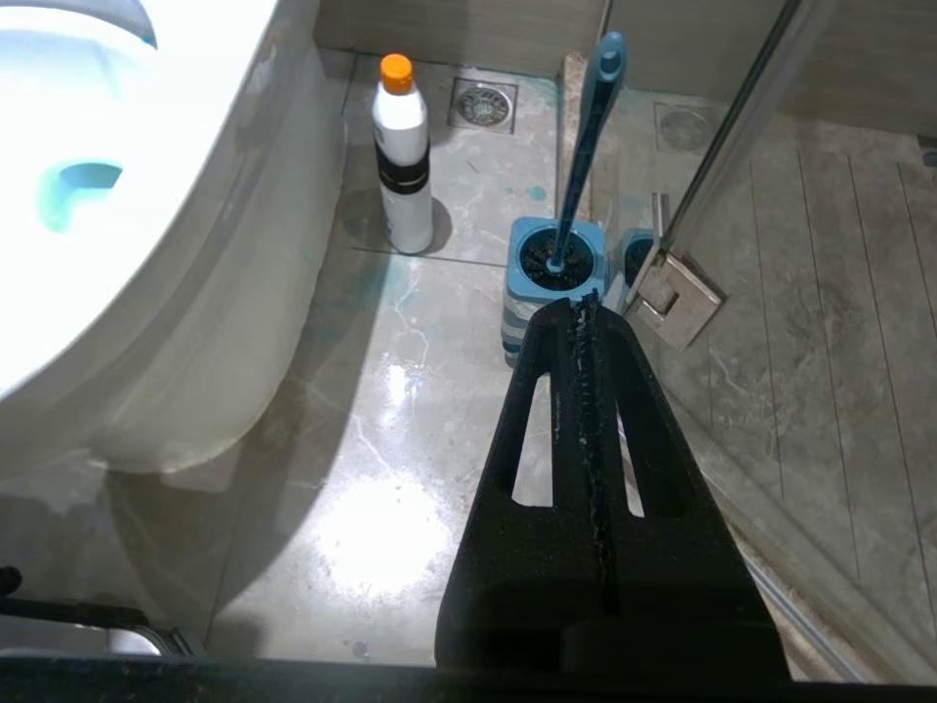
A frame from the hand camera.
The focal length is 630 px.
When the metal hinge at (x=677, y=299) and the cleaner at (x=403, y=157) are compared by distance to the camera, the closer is the metal hinge.
